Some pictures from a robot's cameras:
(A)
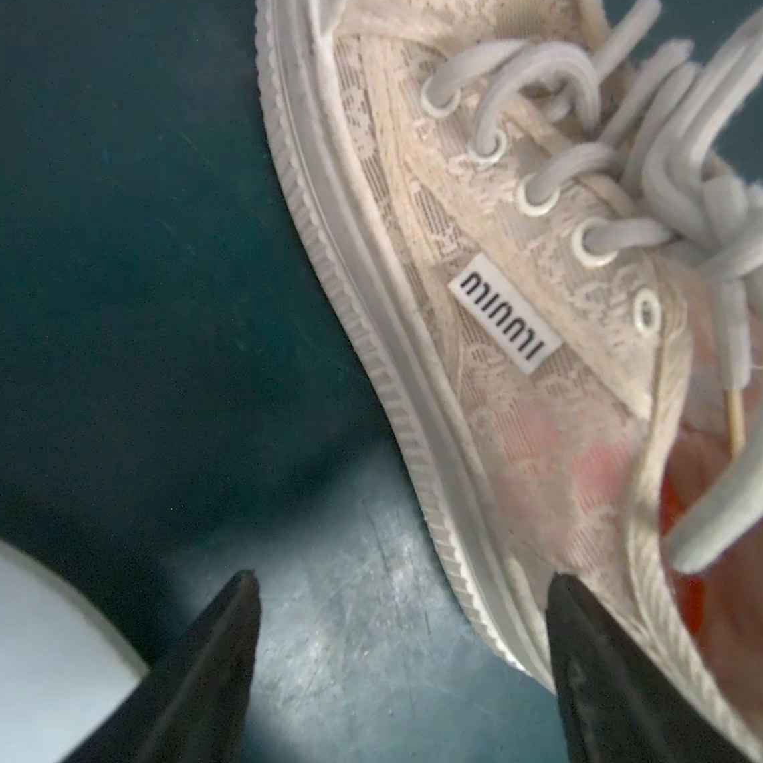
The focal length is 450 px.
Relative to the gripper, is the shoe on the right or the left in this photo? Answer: Right
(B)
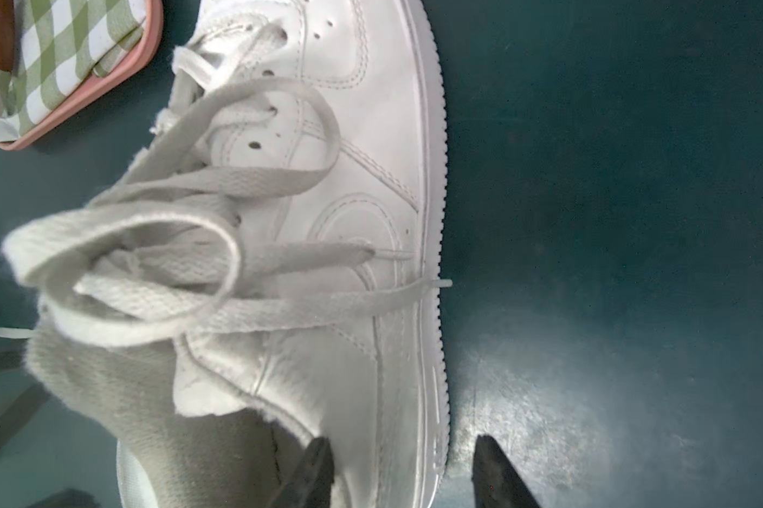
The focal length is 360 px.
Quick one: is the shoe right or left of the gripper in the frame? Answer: Left
